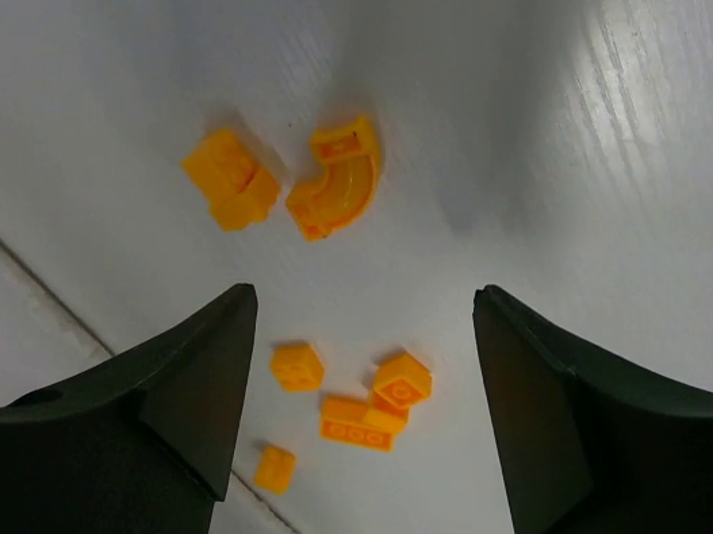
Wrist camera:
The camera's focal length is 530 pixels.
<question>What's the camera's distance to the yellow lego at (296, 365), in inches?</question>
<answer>8.0 in</answer>
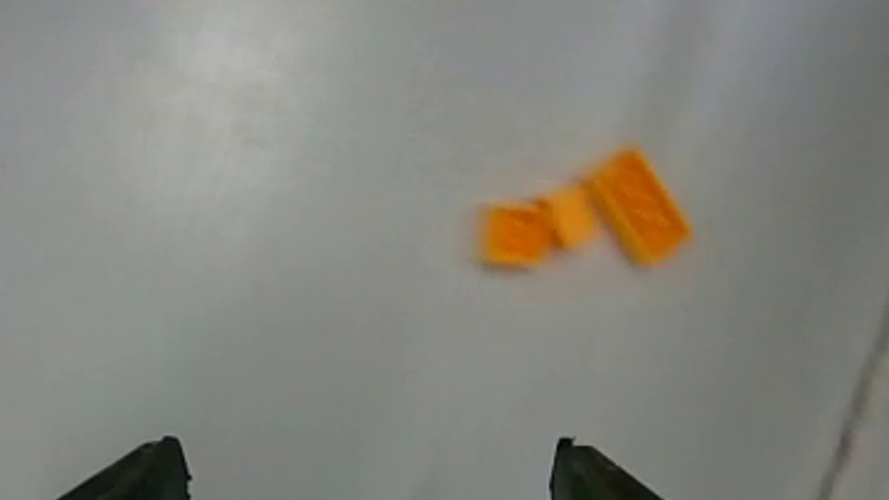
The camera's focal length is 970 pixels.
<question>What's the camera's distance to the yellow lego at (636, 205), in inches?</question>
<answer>10.8 in</answer>
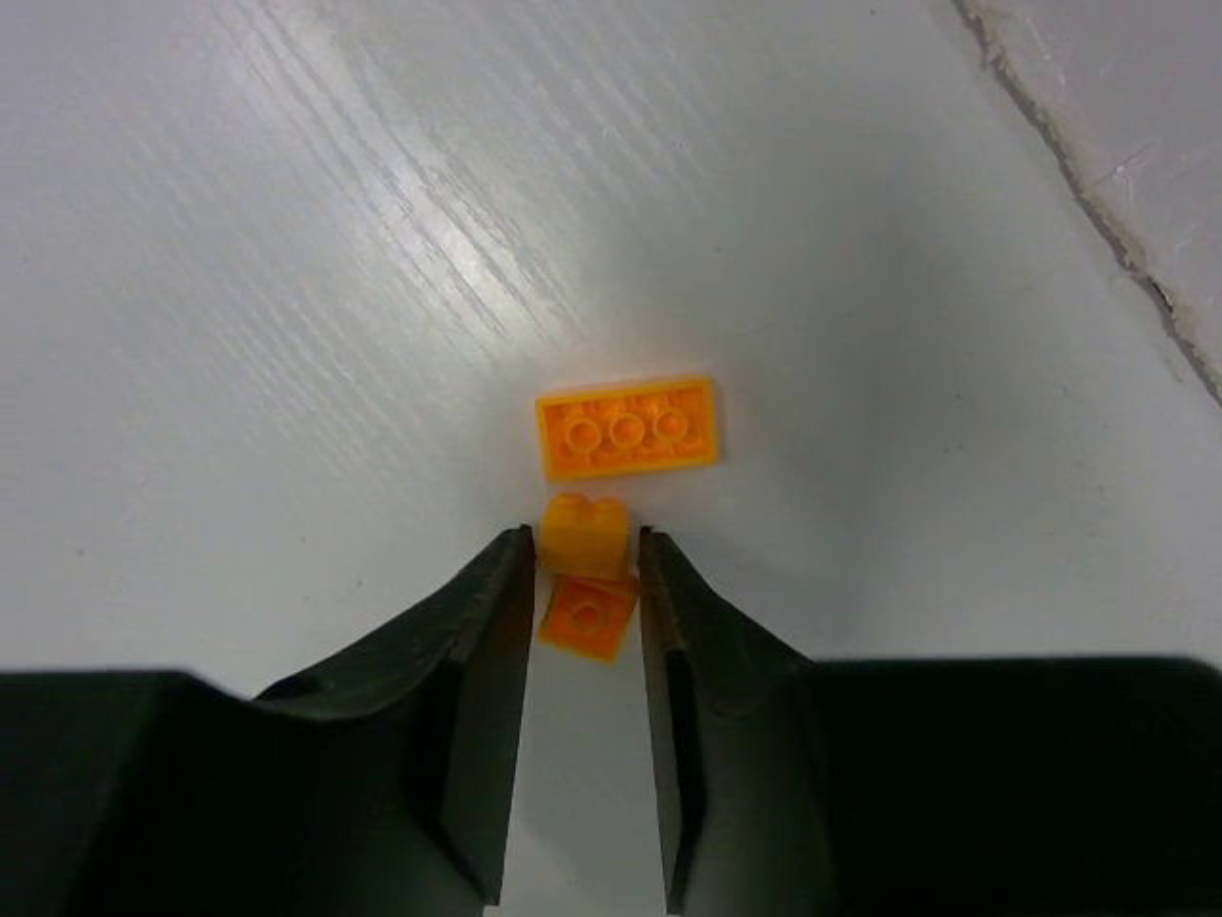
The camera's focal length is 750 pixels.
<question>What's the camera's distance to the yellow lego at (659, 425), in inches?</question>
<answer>5.5 in</answer>
